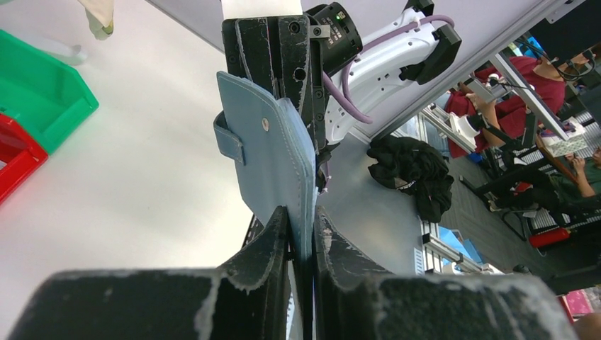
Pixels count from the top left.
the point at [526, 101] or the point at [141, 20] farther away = the point at [526, 101]
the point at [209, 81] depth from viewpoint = 71.7cm
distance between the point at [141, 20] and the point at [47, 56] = 29.6cm
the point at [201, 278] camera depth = 3.4cm
